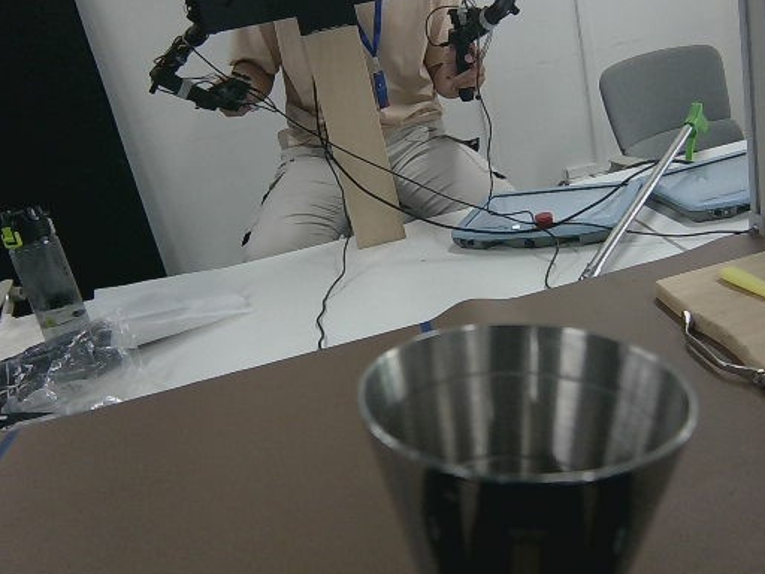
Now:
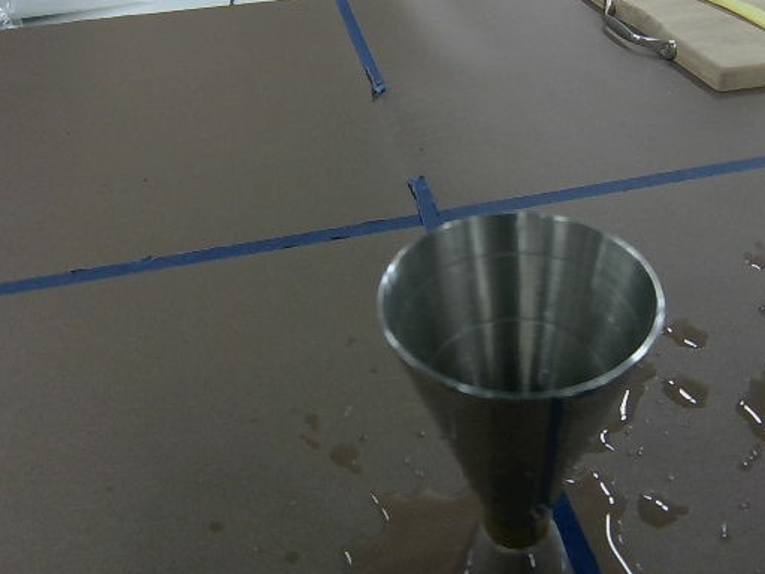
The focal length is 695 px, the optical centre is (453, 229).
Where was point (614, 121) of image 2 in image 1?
[722, 489]
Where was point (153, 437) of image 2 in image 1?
out of view
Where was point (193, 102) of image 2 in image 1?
[300, 492]
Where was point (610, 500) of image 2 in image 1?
out of view
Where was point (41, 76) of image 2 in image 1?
[160, 465]
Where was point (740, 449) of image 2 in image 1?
out of view
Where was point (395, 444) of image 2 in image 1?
out of view
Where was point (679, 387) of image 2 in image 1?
out of view
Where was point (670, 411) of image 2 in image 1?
out of view
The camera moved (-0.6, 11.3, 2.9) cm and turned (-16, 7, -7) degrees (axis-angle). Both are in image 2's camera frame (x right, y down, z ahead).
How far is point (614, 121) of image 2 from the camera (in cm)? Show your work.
Match in image 1: (722, 489)
Lens distortion: small
Without the rotation = (722, 489) rotated by (16, -7, 7) degrees = (596, 301)
Parallax in y = 301 − 121 = 180 px
Pixels from centre = 301 − 229 = 72 px
Depth = (focal length × move down − pixels from centre × move ahead) / parallax = (695 × 11.3 − 72 × 2.9) / 180 = (7853.5 − 208.8) / 180 = 7644.7 / 180 = 42.5 cm
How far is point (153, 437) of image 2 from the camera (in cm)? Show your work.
Match in image 1: out of view, so can't triangulate
Depth by eye ≈ 23.9 cm
